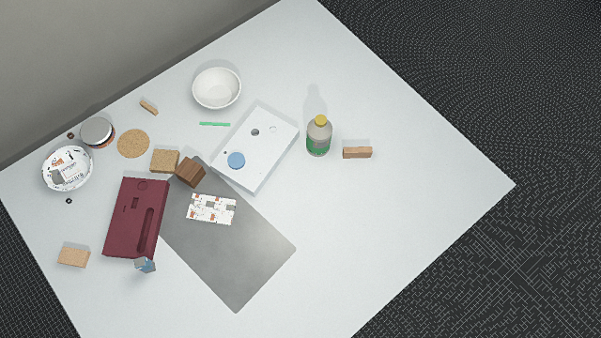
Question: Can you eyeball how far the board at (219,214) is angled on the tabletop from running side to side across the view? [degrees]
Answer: 9°

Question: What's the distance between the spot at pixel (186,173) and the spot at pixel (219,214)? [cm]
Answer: 13.4 cm

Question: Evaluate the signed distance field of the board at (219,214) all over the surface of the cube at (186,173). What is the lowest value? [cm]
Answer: 1.3 cm

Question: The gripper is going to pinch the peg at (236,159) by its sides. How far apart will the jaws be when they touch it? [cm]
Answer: 4.6 cm

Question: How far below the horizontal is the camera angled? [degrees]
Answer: 67°

